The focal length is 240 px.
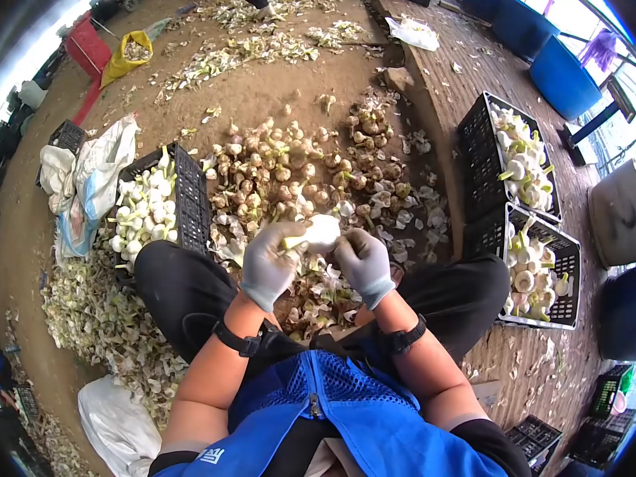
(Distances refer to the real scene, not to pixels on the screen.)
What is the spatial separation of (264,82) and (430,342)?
1213 mm

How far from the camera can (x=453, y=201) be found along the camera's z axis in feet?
2.526

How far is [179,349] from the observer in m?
0.372

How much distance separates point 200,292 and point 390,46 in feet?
5.223

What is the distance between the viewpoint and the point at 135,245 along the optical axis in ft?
1.849

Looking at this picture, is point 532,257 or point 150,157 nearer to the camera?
point 532,257

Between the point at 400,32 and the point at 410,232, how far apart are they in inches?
44.08

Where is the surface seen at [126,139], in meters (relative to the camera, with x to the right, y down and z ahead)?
(-0.891, -0.465, 0.804)

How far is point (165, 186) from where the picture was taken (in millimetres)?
625

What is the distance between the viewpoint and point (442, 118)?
82.4cm

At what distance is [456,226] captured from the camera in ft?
2.428

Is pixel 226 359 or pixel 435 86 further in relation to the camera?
pixel 435 86

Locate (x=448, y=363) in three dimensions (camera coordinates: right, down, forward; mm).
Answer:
(201, 193, 302)

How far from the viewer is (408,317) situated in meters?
0.335

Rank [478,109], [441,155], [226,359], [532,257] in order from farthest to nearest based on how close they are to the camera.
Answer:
1. [441,155]
2. [478,109]
3. [532,257]
4. [226,359]

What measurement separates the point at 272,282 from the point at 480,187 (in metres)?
0.712

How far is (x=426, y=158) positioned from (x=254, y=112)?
2.481 ft

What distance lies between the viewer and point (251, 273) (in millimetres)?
325

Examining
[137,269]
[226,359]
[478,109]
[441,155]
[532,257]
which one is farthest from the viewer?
[441,155]

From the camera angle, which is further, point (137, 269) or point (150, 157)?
point (150, 157)

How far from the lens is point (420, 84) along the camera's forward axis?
88.8 cm

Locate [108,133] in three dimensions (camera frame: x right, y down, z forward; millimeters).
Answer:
(-1067, -541, 810)

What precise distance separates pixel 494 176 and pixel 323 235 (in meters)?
0.587
